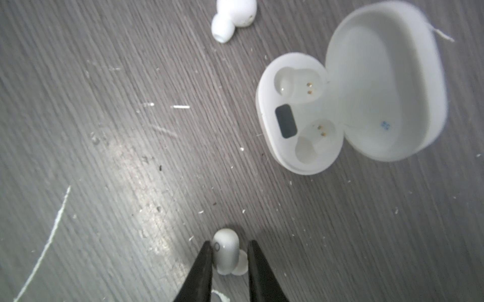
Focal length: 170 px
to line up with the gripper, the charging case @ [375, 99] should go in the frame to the left.
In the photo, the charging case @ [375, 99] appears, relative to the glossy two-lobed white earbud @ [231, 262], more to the right.
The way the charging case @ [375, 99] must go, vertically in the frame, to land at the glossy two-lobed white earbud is down.
